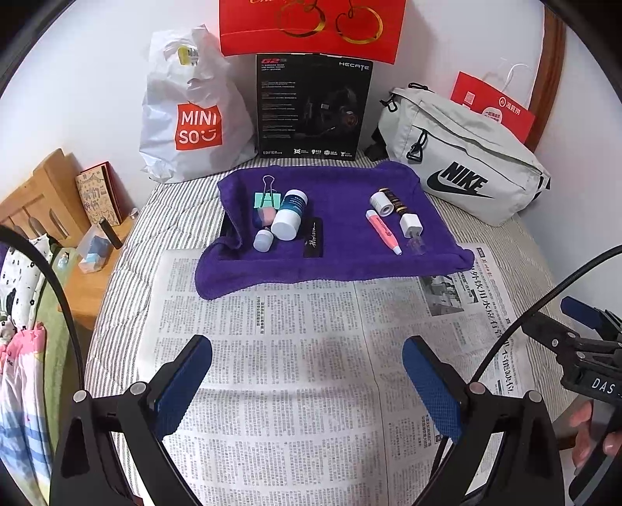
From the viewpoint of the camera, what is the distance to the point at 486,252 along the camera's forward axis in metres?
0.338

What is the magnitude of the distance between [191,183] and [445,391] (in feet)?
1.648

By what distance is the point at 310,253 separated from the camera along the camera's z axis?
0.308 m

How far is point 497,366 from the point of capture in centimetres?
23.0

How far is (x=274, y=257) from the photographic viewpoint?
12.36 inches

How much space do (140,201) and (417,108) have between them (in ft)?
2.644

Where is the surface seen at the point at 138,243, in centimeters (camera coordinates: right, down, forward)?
(-28.5, -4.5, 32.9)

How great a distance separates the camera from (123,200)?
595 millimetres

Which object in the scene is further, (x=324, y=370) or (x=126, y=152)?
(x=126, y=152)

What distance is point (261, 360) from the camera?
238 mm

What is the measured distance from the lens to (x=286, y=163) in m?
0.465

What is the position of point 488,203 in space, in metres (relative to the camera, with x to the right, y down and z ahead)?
(0.364, -0.135, 0.368)

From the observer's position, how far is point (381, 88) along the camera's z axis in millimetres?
401

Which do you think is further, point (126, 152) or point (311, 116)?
point (126, 152)

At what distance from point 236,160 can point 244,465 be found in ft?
1.634

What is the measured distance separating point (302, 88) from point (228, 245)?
0.318m

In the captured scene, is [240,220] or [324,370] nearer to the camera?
[324,370]
